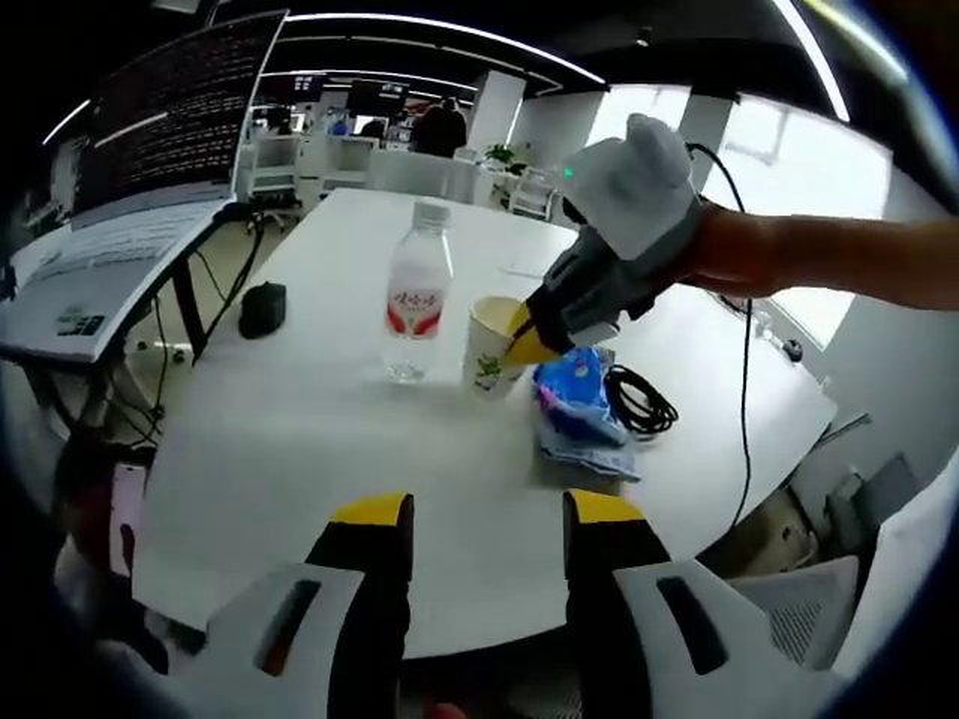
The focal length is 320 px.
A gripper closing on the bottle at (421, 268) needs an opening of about 4 cm.
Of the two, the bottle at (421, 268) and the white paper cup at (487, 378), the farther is the white paper cup.
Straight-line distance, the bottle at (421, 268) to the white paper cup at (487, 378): 11 cm.
